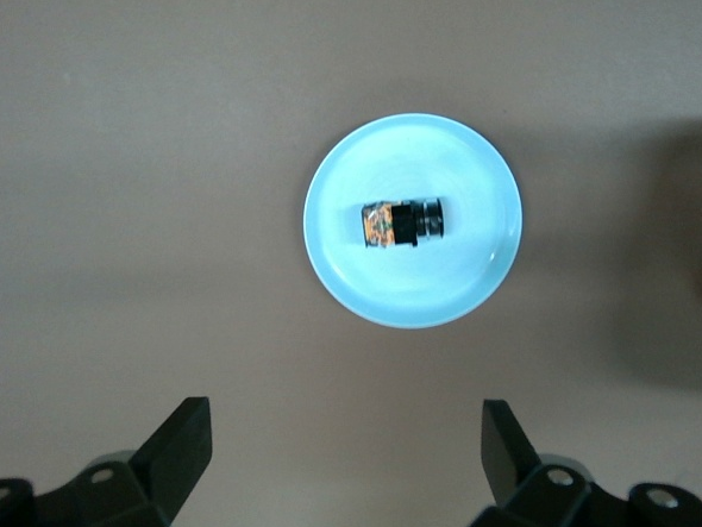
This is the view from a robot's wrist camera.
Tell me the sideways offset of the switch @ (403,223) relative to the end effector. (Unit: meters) right 0.034 m
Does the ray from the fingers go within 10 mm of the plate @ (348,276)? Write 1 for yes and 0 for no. 0
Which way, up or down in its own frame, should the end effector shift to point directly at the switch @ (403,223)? up
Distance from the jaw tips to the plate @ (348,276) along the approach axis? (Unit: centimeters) around 25.7 cm
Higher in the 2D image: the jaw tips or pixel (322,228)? pixel (322,228)
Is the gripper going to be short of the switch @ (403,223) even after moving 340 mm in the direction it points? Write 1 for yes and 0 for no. 0
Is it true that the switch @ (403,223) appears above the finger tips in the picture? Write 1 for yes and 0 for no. 1
